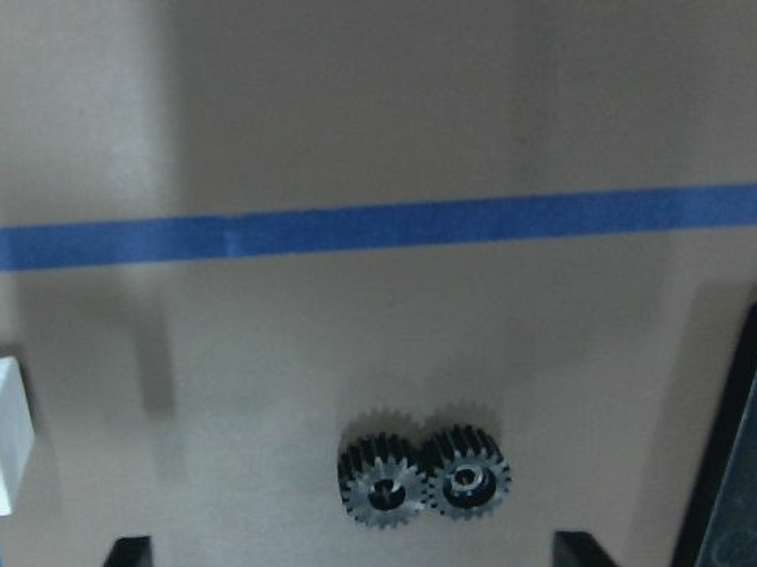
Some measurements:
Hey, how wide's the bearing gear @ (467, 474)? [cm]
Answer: 2.0 cm.
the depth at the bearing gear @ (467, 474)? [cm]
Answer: 17.9 cm.
